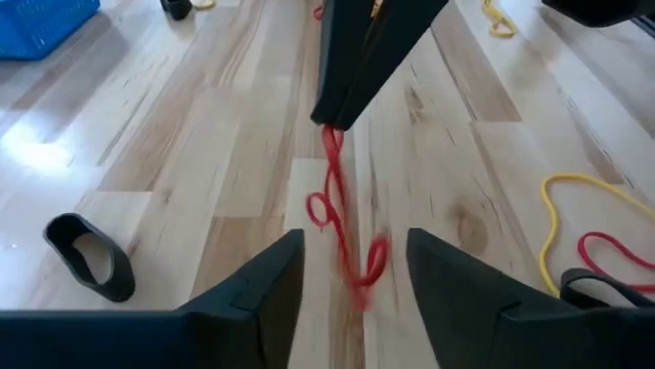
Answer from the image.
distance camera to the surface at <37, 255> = 0.18 meters
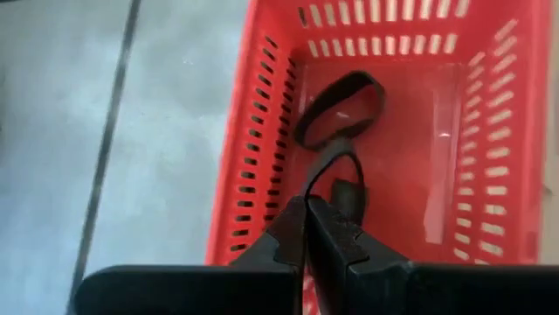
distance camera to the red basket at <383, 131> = 0.15 meters
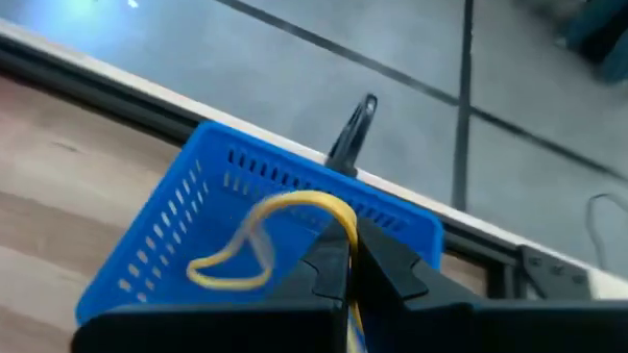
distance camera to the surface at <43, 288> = 0.18 meters
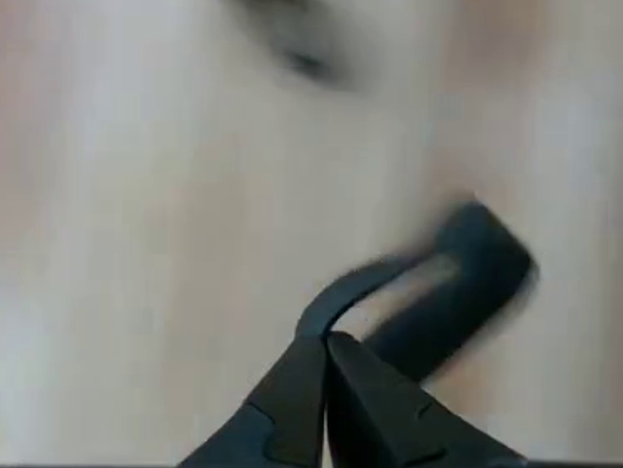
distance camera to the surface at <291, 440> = 0.06 meters
